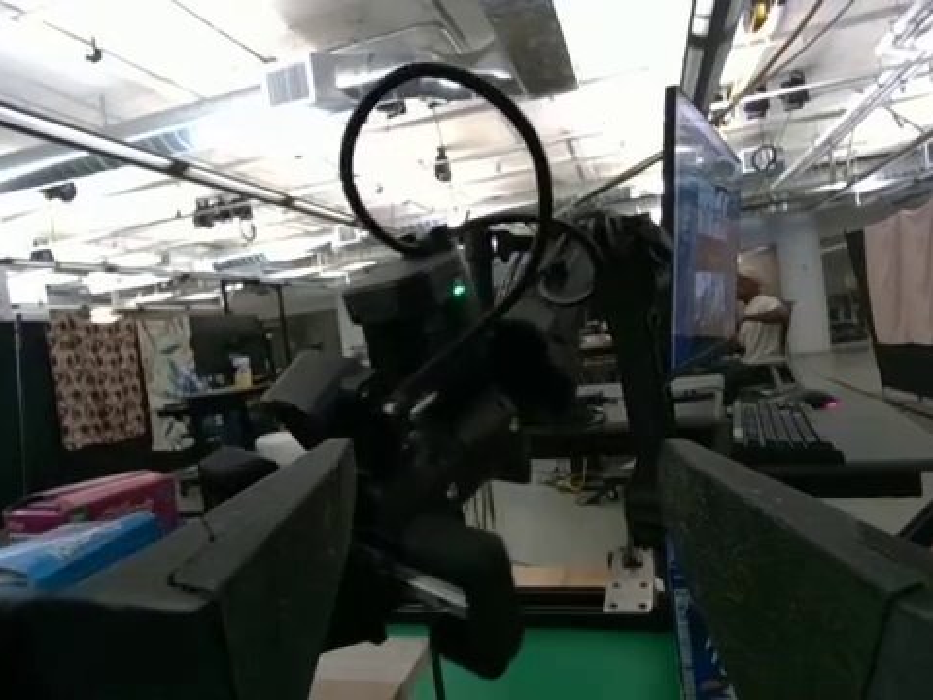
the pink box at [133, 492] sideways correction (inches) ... left: 7.2
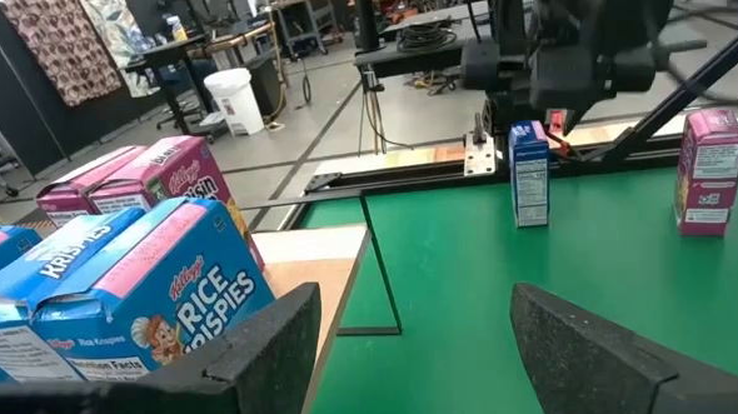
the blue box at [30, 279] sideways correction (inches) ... left: 5.6
